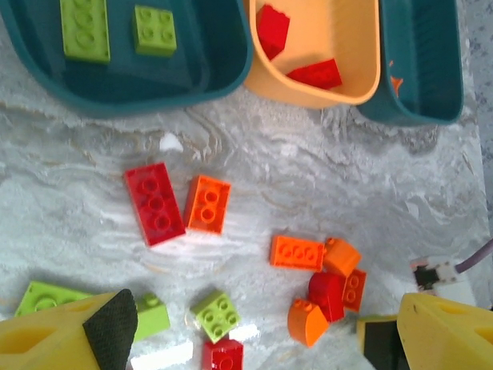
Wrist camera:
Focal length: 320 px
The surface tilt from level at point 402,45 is 1°.
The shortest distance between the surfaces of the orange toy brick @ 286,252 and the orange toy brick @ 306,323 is 1.2 inches.
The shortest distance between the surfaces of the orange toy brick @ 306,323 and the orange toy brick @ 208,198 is 4.7 inches.
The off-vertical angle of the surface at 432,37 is 6°.
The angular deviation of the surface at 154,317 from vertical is 89°.
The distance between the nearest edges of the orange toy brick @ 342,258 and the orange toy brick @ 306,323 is 1.7 inches.
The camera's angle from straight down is 29°.
